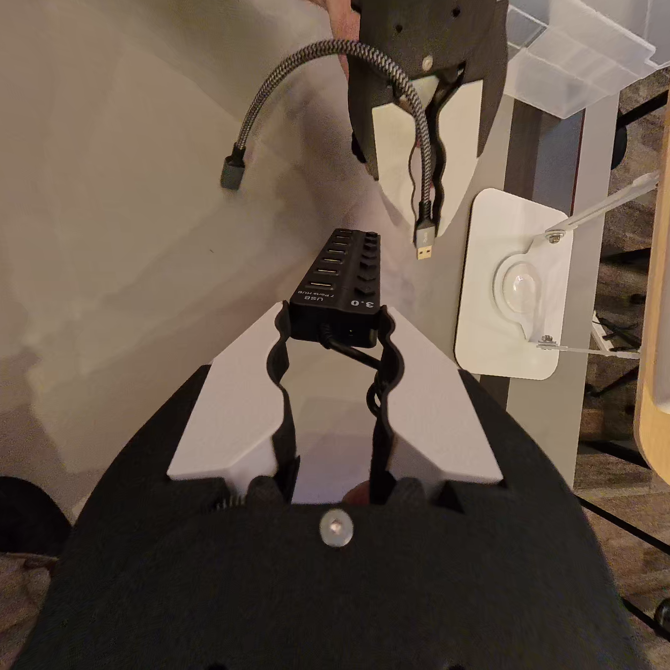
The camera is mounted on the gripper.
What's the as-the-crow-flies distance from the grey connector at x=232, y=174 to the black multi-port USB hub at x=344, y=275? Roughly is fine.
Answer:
~18 cm.
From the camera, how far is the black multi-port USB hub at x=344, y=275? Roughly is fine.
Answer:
~16 cm.
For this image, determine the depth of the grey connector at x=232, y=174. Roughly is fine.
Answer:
~25 cm.
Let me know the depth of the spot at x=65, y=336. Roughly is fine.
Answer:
~23 cm.
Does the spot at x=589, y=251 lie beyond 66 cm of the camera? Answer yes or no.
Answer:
No.
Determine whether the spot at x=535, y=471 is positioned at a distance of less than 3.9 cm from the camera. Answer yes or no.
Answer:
No.
